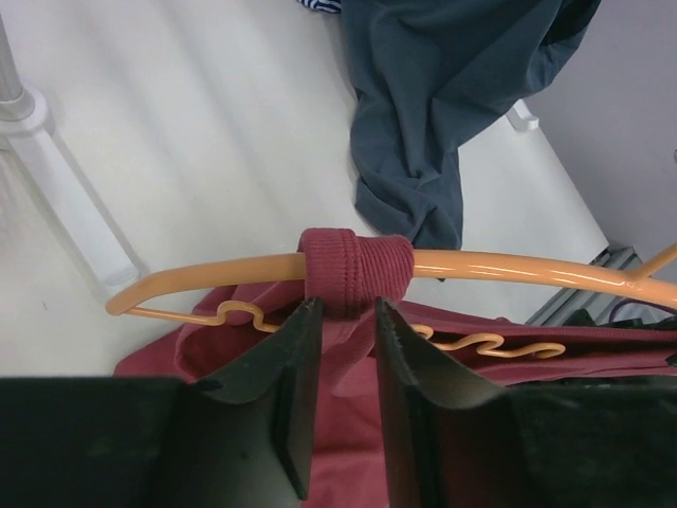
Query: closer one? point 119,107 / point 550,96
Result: Point 119,107
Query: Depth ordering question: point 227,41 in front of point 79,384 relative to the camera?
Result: No
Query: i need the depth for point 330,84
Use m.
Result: About 0.535 m
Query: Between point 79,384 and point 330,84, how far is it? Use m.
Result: About 0.552 m
